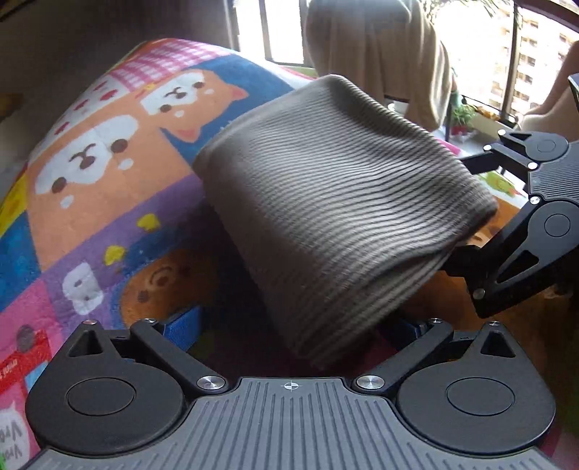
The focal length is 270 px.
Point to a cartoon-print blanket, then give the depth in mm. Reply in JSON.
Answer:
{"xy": [94, 173], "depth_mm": 235}

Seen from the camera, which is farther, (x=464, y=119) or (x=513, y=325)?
(x=464, y=119)

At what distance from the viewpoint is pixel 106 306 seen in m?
0.17

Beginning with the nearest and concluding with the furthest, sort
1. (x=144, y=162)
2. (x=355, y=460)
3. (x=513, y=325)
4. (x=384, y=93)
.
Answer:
(x=355, y=460) < (x=513, y=325) < (x=144, y=162) < (x=384, y=93)

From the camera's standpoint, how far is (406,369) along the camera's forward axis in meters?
0.07

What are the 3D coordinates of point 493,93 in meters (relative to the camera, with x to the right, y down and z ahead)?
(1.366, -0.994, 1.226)

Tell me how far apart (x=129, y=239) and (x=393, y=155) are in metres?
0.22

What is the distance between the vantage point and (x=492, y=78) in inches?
45.73

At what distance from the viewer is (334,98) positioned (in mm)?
201

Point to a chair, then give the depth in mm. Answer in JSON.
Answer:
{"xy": [380, 54], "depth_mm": 799}

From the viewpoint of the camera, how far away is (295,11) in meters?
1.93

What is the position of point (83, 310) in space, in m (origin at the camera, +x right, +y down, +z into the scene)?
(-0.169, 0.057, 0.170)

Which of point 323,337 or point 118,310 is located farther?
point 118,310

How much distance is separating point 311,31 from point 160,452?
1.12m

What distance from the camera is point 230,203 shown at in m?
0.16

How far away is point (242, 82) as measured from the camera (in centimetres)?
33.6

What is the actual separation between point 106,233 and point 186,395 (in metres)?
0.21

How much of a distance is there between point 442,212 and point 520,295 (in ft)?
0.20

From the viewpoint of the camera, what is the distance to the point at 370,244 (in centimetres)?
11.1
